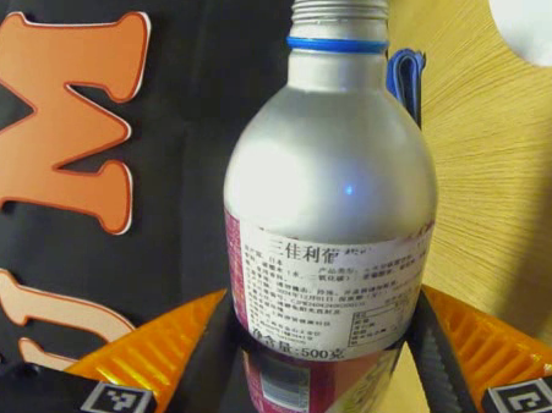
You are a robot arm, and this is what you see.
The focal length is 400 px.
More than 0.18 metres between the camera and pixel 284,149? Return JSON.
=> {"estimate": false}
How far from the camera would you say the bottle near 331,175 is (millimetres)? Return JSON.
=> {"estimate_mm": 87}
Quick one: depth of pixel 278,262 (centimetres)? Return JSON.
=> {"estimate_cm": 10}
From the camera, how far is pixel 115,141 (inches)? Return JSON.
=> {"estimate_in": 22}
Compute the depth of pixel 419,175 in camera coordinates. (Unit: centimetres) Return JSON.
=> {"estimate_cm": 9}
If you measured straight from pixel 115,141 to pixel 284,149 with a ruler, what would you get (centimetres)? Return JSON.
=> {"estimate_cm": 55}
